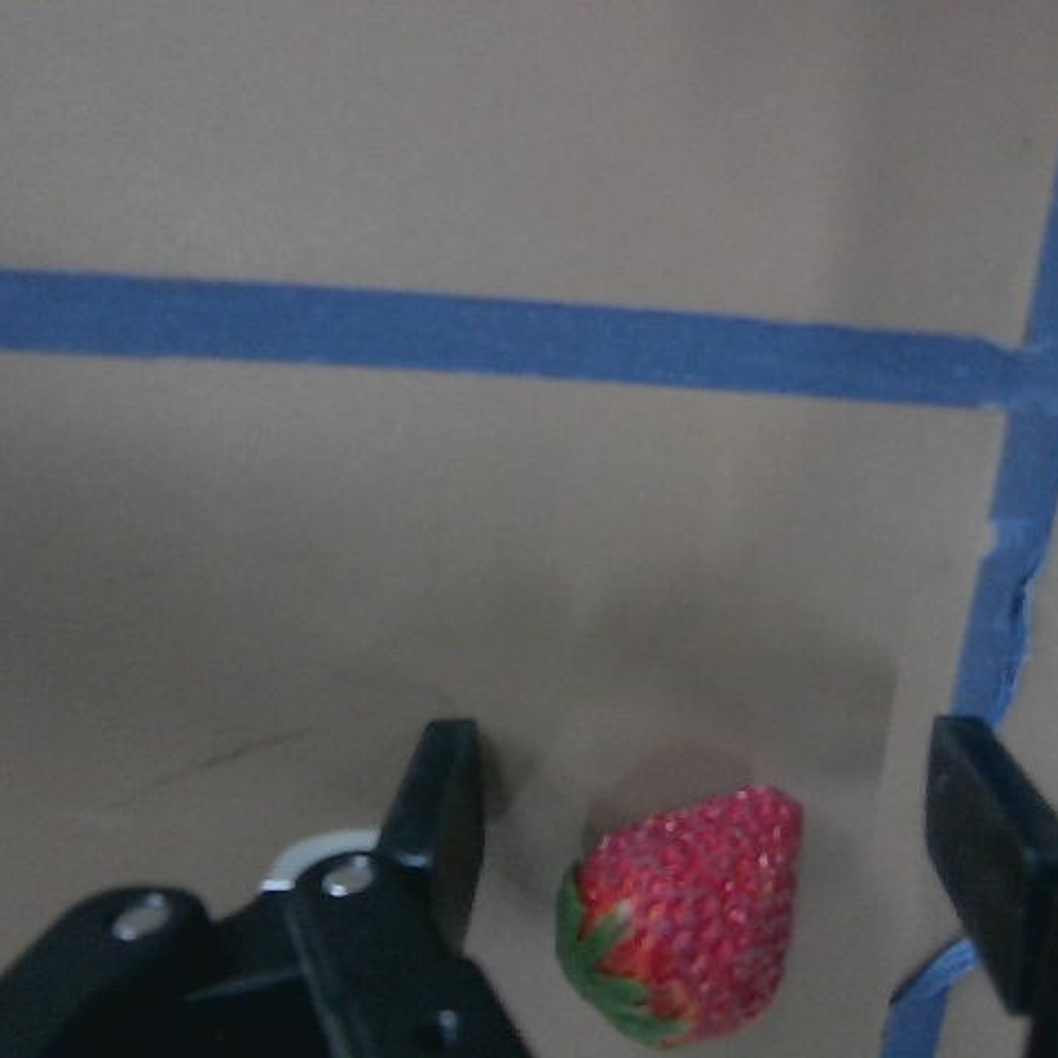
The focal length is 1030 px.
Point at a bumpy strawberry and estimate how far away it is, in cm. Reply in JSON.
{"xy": [688, 915], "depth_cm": 13.1}
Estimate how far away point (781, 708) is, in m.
0.15
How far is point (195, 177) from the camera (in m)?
0.12
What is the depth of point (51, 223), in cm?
12.3
